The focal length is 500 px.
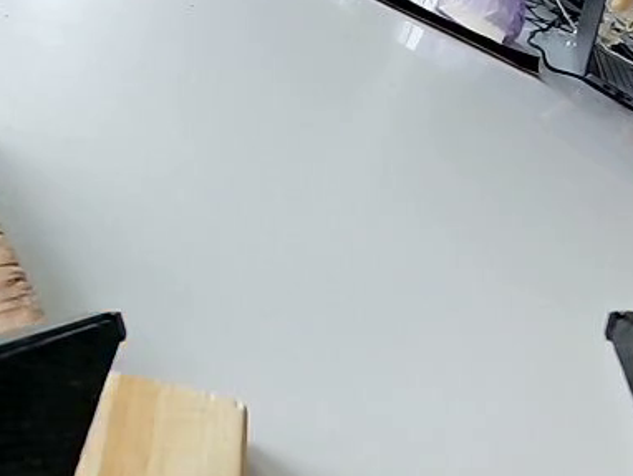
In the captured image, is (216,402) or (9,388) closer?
(9,388)

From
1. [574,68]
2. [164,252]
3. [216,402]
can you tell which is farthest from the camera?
[574,68]

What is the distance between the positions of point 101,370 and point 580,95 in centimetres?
61.8

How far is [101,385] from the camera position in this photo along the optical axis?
0.303 feet

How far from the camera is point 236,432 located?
116mm

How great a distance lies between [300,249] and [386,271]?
0.123 feet

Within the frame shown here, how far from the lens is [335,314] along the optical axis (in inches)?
7.10

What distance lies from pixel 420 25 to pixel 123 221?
43.4cm

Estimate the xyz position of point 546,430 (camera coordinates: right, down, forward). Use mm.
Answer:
(83, 70, 168)

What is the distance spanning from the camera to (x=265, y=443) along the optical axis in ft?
0.440

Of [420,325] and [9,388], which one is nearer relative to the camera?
[9,388]

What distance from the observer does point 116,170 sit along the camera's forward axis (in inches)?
7.89

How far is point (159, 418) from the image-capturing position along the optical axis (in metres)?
0.113

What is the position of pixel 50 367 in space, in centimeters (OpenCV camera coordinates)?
(-4.0, 2.0, 8.0)

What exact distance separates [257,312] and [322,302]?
0.025 metres

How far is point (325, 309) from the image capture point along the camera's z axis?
0.593 feet

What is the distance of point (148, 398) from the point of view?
116 mm

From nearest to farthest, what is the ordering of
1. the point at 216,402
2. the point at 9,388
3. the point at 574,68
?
the point at 9,388 < the point at 216,402 < the point at 574,68

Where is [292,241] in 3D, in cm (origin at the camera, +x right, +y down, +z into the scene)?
(-0.9, 0.2, 20.3)

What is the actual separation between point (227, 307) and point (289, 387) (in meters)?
0.034

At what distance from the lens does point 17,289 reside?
4.94 inches

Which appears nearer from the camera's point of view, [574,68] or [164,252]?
[164,252]

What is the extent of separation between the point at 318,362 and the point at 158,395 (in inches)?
2.26
